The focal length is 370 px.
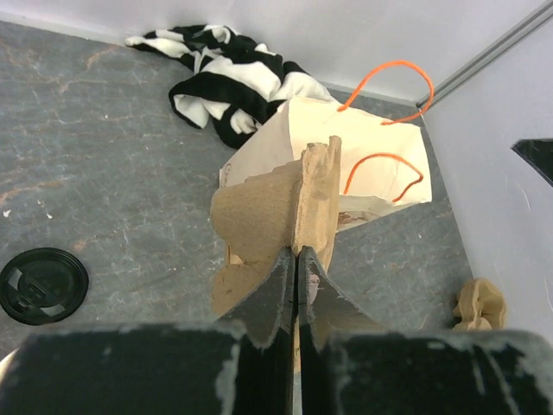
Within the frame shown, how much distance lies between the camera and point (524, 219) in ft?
2.663

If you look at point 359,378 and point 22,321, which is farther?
point 22,321

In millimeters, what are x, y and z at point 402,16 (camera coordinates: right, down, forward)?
(258, -392, 748)

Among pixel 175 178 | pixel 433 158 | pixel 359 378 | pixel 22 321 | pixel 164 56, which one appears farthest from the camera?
pixel 433 158

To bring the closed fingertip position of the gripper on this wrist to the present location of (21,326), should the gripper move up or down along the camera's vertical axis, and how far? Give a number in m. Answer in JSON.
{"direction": "down", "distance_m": 0.128}

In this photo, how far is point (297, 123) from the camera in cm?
46.2

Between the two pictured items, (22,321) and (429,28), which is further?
(429,28)

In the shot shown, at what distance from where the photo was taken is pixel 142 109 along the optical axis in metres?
0.658

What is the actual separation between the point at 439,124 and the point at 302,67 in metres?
0.436

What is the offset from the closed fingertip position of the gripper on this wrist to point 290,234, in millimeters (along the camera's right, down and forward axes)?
(-3, -8, 2)

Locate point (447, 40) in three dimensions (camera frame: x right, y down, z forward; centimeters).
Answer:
(39.3, -38.5, 83.0)

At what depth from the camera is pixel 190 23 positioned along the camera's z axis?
2.300ft

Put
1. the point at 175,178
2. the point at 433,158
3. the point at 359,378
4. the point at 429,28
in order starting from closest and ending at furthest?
the point at 359,378, the point at 175,178, the point at 429,28, the point at 433,158

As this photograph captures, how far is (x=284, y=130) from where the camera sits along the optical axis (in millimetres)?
473

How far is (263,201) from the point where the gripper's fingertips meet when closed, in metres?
0.030

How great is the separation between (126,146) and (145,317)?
27.4cm

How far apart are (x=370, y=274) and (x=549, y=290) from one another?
40.3 cm

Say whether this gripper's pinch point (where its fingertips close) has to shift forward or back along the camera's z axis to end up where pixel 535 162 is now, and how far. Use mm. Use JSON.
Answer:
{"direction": "forward", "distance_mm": 232}

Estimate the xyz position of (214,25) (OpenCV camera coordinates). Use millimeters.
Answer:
(-113, -334, 693)

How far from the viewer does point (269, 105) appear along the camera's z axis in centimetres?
71.7

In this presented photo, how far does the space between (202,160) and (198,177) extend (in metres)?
0.036

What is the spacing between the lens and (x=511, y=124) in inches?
33.15

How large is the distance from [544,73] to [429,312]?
1.914 feet

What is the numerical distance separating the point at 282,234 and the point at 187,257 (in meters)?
0.470

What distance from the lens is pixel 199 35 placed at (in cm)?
68.2

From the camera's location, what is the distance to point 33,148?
1.843 feet

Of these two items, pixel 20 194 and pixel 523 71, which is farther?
pixel 523 71
